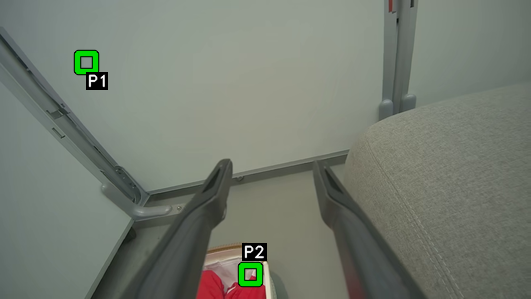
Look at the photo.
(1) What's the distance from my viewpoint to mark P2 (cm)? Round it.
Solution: Looks like 47 cm.
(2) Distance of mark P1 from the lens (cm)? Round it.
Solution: Its depth is about 54 cm.
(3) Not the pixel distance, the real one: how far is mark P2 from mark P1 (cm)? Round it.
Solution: Just about 71 cm.
